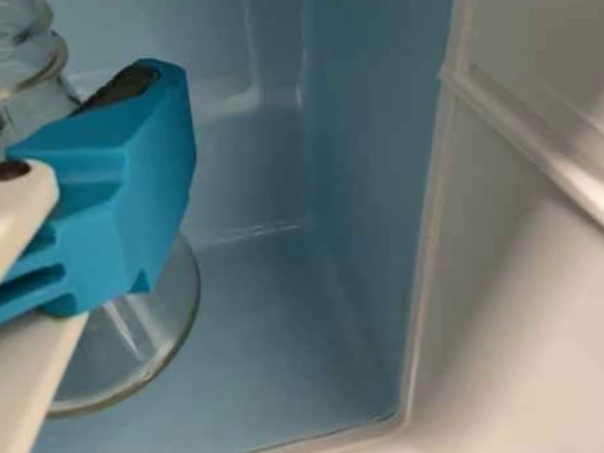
Is the blue chamber floor at (261,338) less than 14 cm away from where the picture was taken? Return JSON. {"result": false}
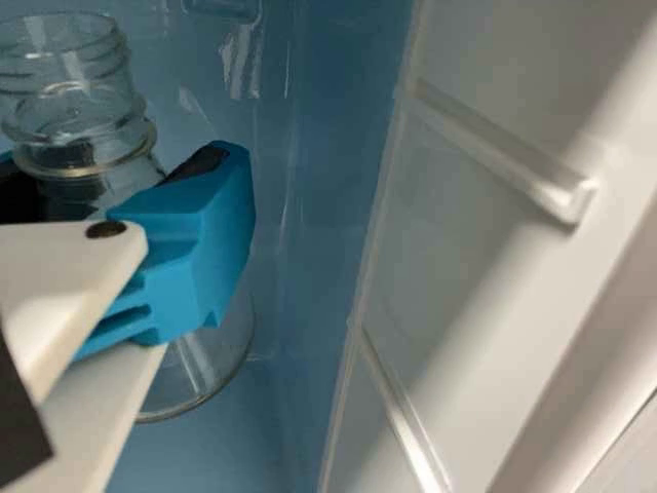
Is the surface at (636,181) less than 3 cm away from where the picture was taken? Return JSON. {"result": false}
